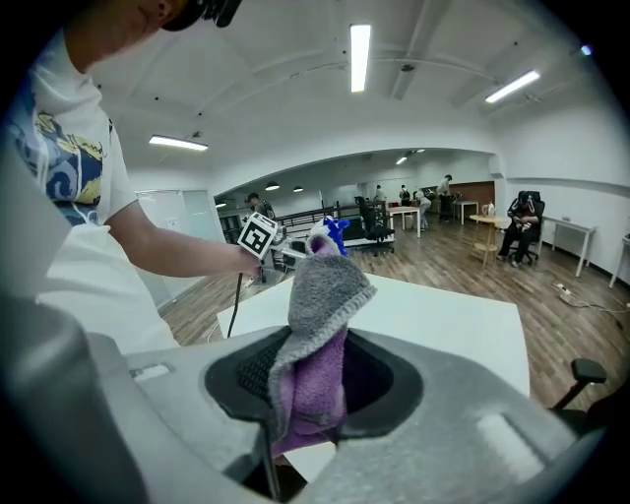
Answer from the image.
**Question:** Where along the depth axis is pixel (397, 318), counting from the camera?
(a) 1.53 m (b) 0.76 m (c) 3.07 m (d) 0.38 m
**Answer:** (d) 0.38 m

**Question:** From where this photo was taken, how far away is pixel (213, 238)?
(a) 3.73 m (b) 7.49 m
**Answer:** (a) 3.73 m

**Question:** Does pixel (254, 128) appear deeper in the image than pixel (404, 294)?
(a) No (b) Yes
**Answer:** (b) Yes

